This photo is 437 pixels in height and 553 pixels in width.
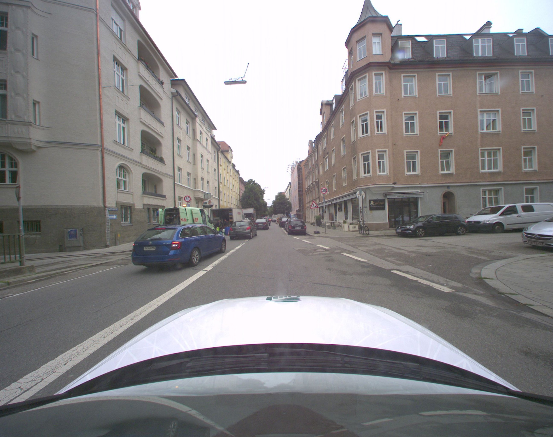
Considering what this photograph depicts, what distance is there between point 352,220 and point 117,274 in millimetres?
19687

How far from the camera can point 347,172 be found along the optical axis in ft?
73.3

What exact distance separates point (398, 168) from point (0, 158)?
89.7ft

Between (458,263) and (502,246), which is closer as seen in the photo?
(458,263)

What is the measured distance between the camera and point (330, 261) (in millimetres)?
7106

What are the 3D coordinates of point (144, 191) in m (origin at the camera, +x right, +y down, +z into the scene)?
(-13.75, -2.59, 20.92)

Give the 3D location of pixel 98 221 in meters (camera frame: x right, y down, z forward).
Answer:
(-11.82, 0.27, 13.44)

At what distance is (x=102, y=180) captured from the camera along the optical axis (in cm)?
1374

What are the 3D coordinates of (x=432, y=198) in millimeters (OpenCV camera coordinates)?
(13178, -1607, 17951)

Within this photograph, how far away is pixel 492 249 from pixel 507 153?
54.8 ft

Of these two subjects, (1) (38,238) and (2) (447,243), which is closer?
(2) (447,243)

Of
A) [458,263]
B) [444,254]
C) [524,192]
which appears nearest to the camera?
[458,263]

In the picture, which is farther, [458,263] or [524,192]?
[524,192]

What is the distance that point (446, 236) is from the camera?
12425 mm

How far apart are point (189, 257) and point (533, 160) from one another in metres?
28.5

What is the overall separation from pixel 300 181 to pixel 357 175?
137 ft

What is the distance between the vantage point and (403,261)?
22.4 feet

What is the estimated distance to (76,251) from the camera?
501 inches

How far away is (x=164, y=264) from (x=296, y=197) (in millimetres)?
52752

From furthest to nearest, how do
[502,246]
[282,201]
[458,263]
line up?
1. [282,201]
2. [502,246]
3. [458,263]

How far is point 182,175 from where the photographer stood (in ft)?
85.4

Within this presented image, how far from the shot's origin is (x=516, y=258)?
20.8 feet

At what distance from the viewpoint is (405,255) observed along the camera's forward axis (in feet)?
25.5
